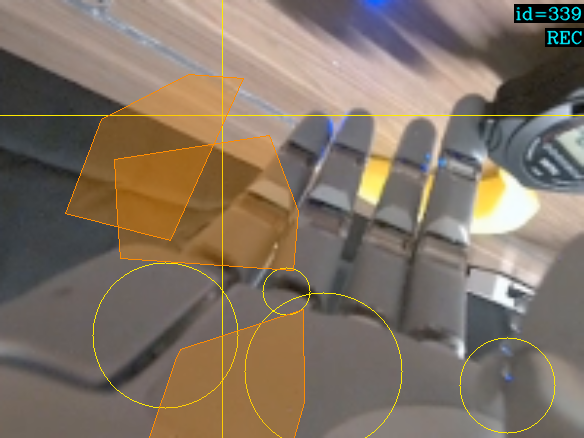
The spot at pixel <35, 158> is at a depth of 50.8cm.
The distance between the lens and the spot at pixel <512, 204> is 24.8cm.
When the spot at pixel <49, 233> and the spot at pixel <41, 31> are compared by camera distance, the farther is the spot at pixel <49, 233>.
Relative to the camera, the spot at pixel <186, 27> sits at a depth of 24.8cm.
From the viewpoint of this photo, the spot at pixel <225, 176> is 57.9cm away.
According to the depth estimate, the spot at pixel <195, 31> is 24.9cm from the camera.
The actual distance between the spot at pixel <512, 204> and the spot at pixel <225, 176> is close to 39.2cm.
